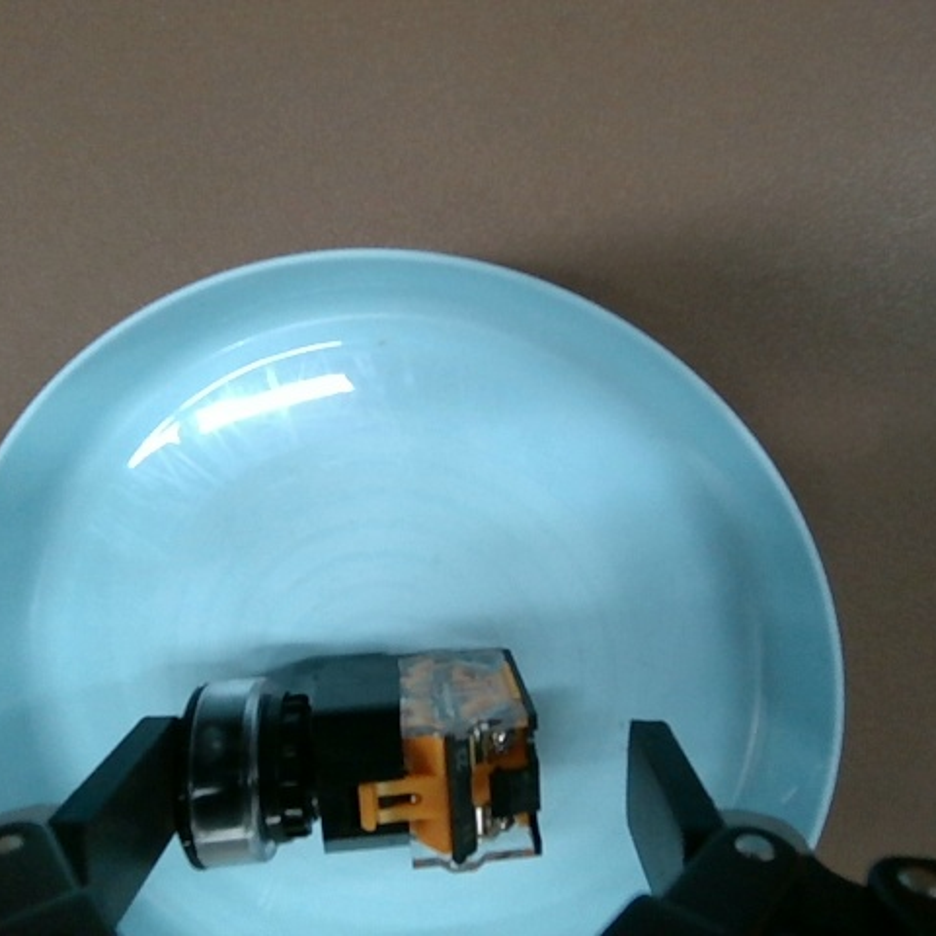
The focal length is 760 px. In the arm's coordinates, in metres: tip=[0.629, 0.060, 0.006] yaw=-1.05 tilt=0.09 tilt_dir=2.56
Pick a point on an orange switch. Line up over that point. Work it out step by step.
Orange switch: pixel (389, 761)
Where the gripper would land: (405, 762)
Error right in the image ~ 0.001 m
Error up in the image ~ 0.013 m
Image right, in the arm's axes = (cos(yaw), sin(yaw)) = (cos(-1.05), sin(-1.05)) = (0.498, -0.867)
Image up, in the arm's axes = (-sin(yaw), cos(yaw)) = (0.867, 0.498)
Move = error right * image right + error up * image up = 0.001 * (0.498, -0.867) + 0.013 * (0.867, 0.498) = (0.012, 0.006) m
Target = tip + move = (0.629, 0.060) + (0.012, 0.006) = (0.641, 0.066) m
Length of the move = sqrt(0.012**2 + 0.006**2) = 0.013 m
Lined up before the move (within 0.02 m)? 0.013 < 0.02, so yes
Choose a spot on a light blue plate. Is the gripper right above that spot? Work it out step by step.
Light blue plate: pixel (389, 449)
Where the gripper would land: (405, 762)
Error right in the image ~ -0.002 m
Error up in the image ~ 0.068 m
Image right, in the arm's axes = (cos(yaw), sin(yaw)) = (cos(-1.05), sin(-1.05)) = (0.498, -0.867)
Image up, in the arm's axes = (-sin(yaw), cos(yaw)) = (0.867, 0.498)
Move = error right * image right + error up * image up = -0.002 * (0.498, -0.867) + 0.068 * (0.867, 0.498) = (0.058, 0.036) m
Target = tip + move = (0.629, 0.060) + (0.058, 0.036) = (0.687, 0.096) m
Length of the move = sqrt(0.058**2 + 0.036**2) = 0.068 m
Lined up (within 0.02 m)? 0.068 >= 0.02, so no
